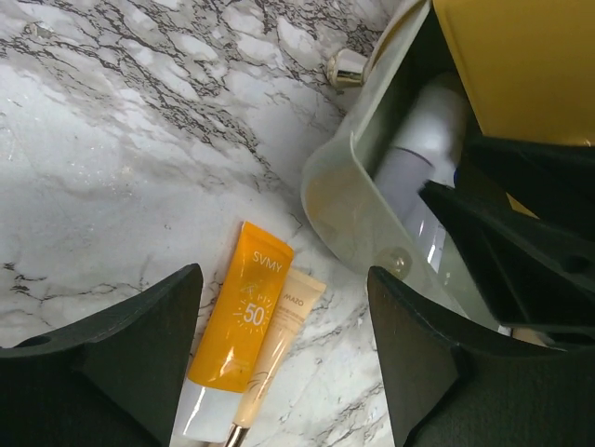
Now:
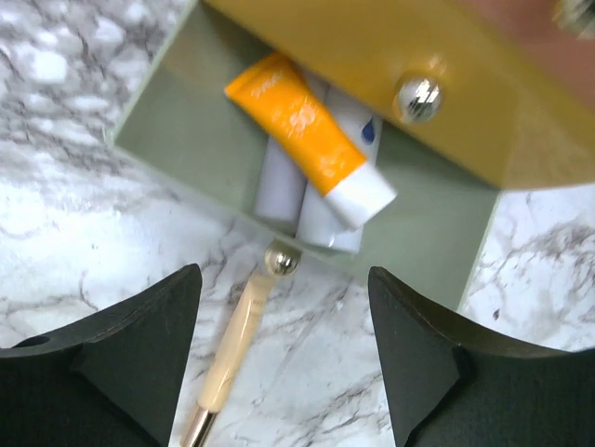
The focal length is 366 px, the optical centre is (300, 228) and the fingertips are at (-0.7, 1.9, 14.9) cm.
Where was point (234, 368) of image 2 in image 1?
[271, 381]
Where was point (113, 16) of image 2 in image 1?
out of view
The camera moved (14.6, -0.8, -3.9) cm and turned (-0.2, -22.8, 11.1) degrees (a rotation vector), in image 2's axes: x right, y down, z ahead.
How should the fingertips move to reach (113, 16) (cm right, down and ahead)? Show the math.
In image 1: out of view, so can't triangulate
Estimated depth ~ 24.3 cm
Right of the camera ~ -12.6 cm
Down from the camera ~ -14.3 cm
Offset = (right, down, depth) - fingertips = (-12.6, -14.3, 24.3) - (-0.7, 1.9, 14.9) = (-11.9, -16.2, 9.4) cm
Between the fingers? no
